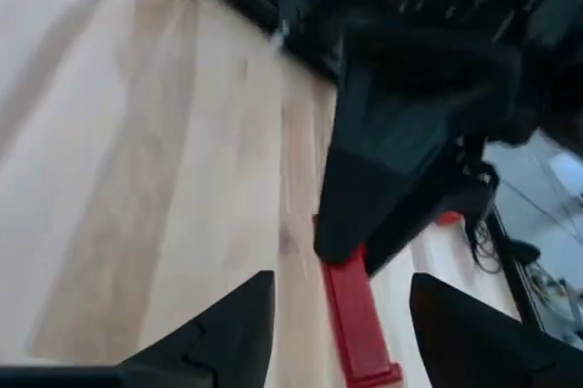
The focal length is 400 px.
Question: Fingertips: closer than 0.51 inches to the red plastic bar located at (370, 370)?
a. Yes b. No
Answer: b

